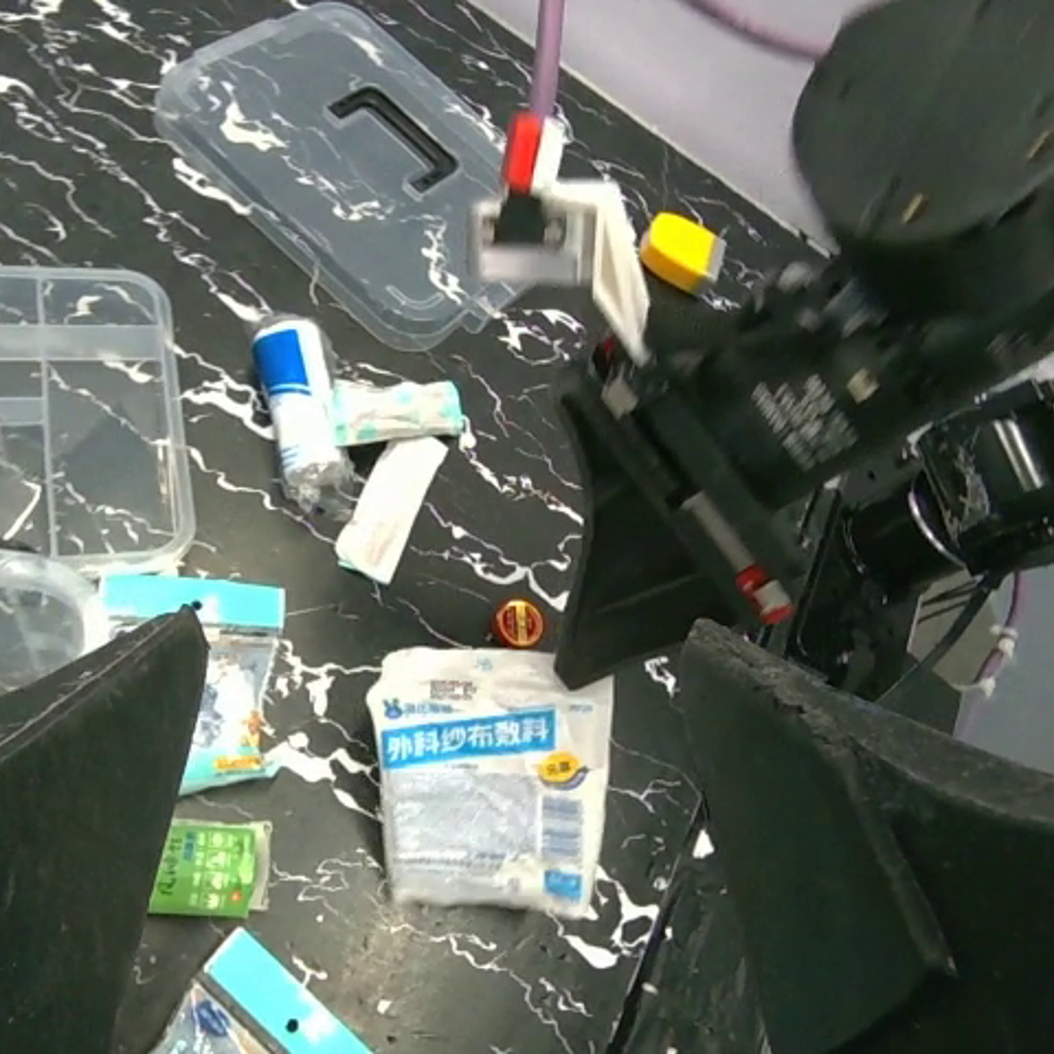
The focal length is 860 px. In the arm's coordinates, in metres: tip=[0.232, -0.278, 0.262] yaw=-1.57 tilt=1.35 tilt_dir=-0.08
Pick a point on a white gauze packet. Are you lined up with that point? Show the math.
White gauze packet: pixel (486, 778)
Going straight down, the gripper lands at: (251, 823)
Gap right in the picture ≈ 0.084 m
Gap up in the picture ≈ 0.017 m
Picture right, in the arm's axes = (cos(yaw), sin(yaw)) = (cos(-1.57), sin(-1.57)) = (0.001, -1.000)
Picture up, in the arm's axes = (-sin(yaw), cos(yaw)) = (1.000, 0.001)
Move = gap right * picture right + gap up * picture up = 0.084 * (0.001, -1.000) + 0.017 * (1.000, 0.001) = (0.017, -0.084) m
Target = tip + move = (0.232, -0.278) + (0.017, -0.084) = (0.249, -0.362) m
Distance to move = sqrt(0.017^2 + (-0.084)^2) = 0.086 m
Lined up (within 0.02 m)? 0.086 >= 0.02, so no
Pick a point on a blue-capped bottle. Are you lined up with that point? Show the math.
Blue-capped bottle: pixel (288, 418)
Going straight down, the gripper lands at: (251, 823)
Gap right in the picture ≈ -0.004 m
Gap up in the picture ≈ 0.183 m
Picture right, in the arm's axes = (cos(yaw), sin(yaw)) = (cos(-1.57), sin(-1.57)) = (0.001, -1.000)
Picture up, in the arm's axes = (-sin(yaw), cos(yaw)) = (1.000, 0.001)
Move = gap right * picture right + gap up * picture up = -0.004 * (0.001, -1.000) + 0.183 * (1.000, 0.001) = (0.183, 0.004) m
Target = tip + move = (0.232, -0.278) + (0.183, 0.004) = (0.415, -0.274) m
Distance to move = sqrt(0.183^2 + 0.004^2) = 0.183 m
Lined up (within 0.02 m)? 0.183 >= 0.02, so no
